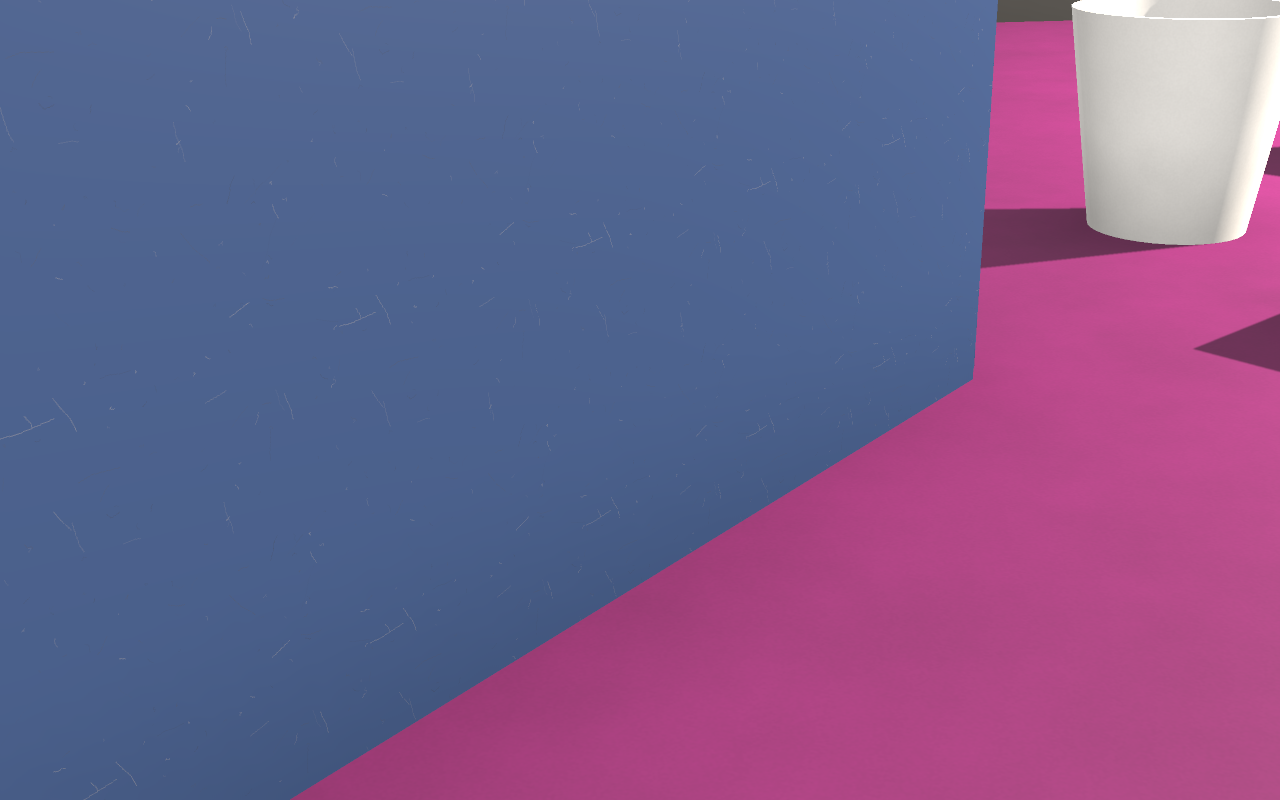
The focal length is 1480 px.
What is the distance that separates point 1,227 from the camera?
0.553ft

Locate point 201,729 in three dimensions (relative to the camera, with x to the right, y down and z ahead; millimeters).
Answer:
(-61, 46, 207)

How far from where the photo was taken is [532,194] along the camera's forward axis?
238 millimetres

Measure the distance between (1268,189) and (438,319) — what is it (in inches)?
17.87

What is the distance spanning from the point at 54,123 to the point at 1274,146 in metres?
0.602

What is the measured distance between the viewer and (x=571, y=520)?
0.867ft

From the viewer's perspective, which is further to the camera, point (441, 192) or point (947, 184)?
point (947, 184)

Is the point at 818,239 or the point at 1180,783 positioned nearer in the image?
the point at 1180,783

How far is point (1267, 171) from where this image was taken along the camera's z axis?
609 millimetres

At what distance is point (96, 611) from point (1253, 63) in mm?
415

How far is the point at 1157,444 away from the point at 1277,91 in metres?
0.203

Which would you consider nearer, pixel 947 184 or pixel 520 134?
pixel 520 134

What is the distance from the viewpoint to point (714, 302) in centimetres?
28.5

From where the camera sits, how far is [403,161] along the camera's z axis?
0.215m

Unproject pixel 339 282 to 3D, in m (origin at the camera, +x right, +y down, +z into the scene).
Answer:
(-0.043, -0.017, 0.210)

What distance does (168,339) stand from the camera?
189 mm

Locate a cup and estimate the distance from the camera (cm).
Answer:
(1175,114), 48.5 cm

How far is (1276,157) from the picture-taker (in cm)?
63.4
